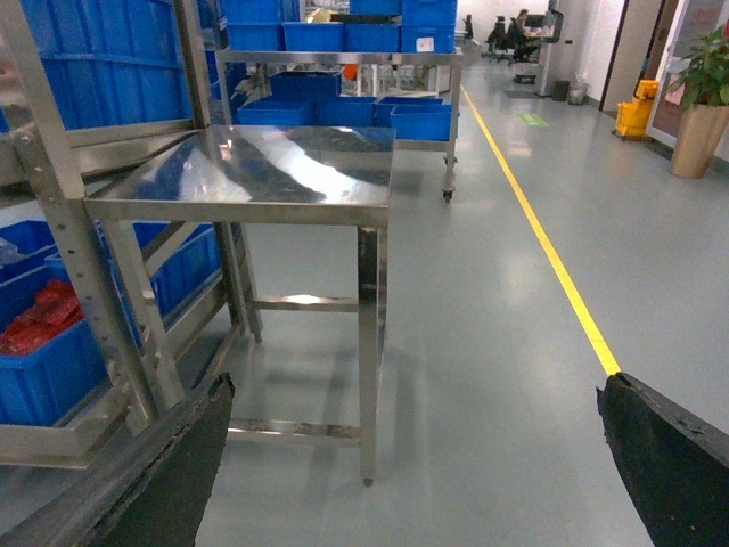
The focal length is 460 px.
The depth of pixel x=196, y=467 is 0.082 meters.
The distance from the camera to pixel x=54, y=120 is 0.725 meters.
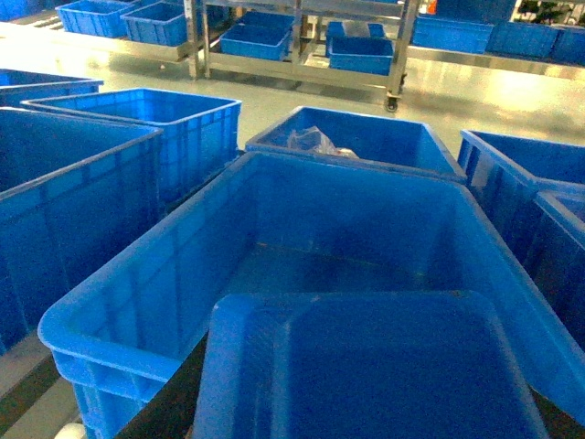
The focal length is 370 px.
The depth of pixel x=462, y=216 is 0.462 meters.
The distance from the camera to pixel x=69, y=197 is 0.429 meters.
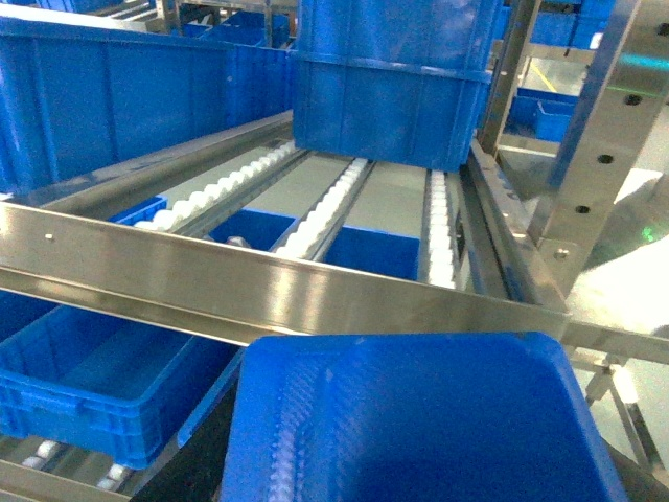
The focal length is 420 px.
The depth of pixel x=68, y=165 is 0.467 meters.
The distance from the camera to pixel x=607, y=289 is 0.567 meters.
